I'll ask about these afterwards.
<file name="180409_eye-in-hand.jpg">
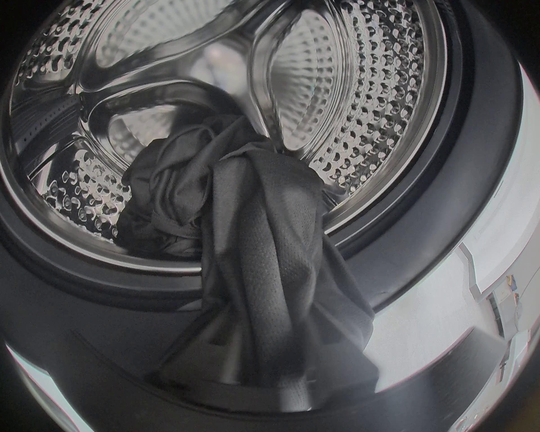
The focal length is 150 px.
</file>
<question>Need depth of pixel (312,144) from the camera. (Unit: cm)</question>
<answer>32 centimetres</answer>
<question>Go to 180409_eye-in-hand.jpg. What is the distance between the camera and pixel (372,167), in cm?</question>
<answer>21 centimetres</answer>
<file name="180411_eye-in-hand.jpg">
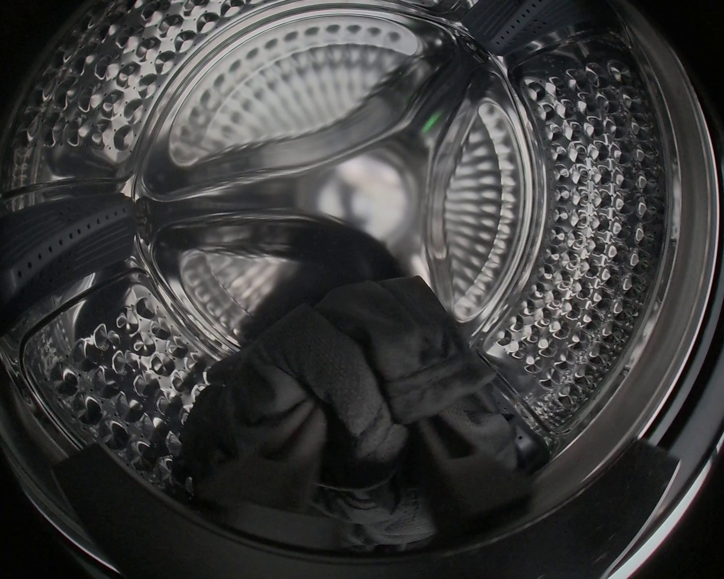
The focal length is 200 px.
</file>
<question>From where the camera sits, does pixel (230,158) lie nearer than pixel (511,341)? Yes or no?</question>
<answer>Yes</answer>
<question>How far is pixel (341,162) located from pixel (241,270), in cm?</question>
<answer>14 centimetres</answer>
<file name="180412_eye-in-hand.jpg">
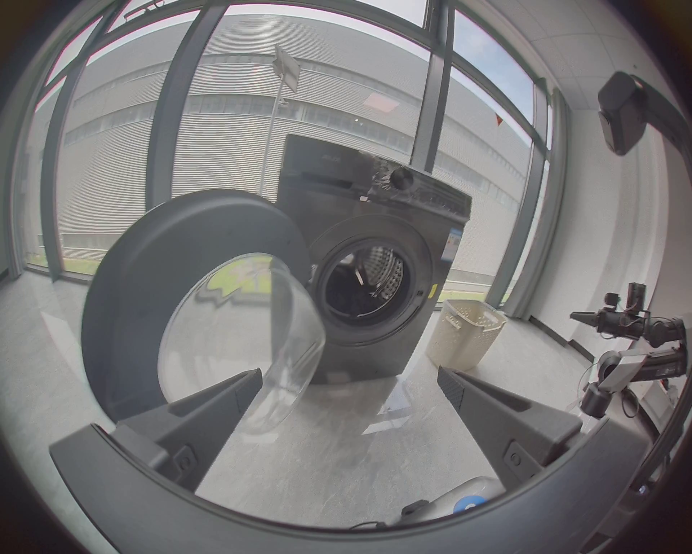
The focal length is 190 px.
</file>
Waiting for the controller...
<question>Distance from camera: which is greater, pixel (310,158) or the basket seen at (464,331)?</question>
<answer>The basket seen at (464,331)</answer>
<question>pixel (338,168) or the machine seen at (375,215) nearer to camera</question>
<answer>Pixel (338,168)</answer>
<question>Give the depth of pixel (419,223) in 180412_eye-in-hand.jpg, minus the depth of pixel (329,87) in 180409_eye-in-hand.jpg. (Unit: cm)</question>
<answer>26 centimetres</answer>
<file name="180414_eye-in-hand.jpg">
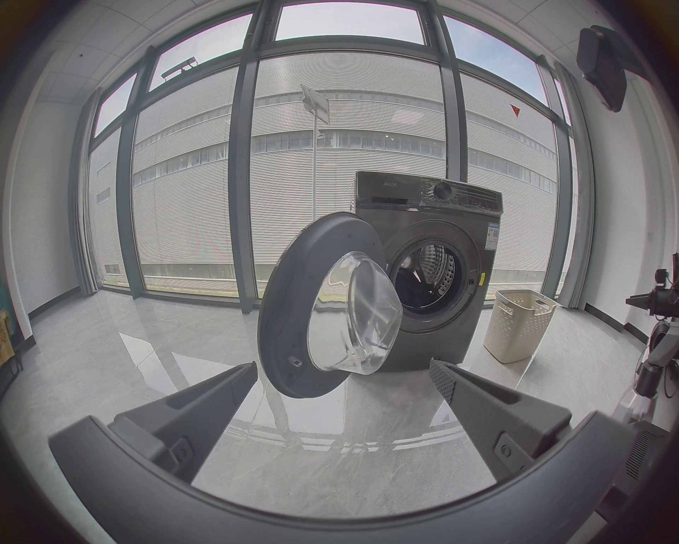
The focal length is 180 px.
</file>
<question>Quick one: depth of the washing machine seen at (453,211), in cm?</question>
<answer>56 centimetres</answer>
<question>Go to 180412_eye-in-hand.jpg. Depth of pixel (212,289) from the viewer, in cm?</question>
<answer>19 centimetres</answer>
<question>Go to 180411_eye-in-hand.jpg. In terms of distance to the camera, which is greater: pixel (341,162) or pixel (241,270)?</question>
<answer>Pixel (241,270)</answer>
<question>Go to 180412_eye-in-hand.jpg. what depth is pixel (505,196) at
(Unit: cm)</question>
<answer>132 centimetres</answer>
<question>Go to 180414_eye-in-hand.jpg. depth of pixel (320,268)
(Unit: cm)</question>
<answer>31 centimetres</answer>
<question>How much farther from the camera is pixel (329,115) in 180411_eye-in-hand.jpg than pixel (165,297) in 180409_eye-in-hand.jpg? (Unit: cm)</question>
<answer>5 centimetres</answer>
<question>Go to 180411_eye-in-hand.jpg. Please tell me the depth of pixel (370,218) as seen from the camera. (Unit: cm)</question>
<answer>16 centimetres</answer>
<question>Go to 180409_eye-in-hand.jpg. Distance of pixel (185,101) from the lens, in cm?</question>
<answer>16 centimetres</answer>
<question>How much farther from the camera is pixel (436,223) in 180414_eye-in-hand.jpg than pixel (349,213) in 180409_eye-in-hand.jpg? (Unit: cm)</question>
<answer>45 centimetres</answer>
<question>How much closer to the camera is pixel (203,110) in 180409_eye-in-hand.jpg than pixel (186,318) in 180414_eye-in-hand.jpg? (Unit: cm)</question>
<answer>95 centimetres</answer>
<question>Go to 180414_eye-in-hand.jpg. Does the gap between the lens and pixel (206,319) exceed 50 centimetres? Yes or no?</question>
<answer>Yes</answer>
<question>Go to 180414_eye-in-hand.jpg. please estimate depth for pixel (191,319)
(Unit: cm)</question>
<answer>113 centimetres</answer>
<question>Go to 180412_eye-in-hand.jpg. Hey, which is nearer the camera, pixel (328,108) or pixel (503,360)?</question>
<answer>Pixel (328,108)</answer>
